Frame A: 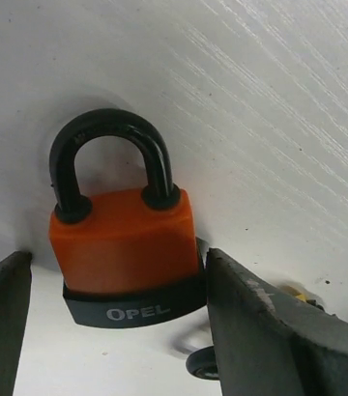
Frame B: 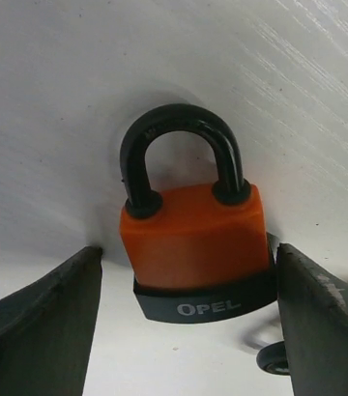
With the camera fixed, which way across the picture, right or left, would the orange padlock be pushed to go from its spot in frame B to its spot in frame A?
left
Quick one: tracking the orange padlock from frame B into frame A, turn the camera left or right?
left
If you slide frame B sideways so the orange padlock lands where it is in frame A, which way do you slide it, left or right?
left
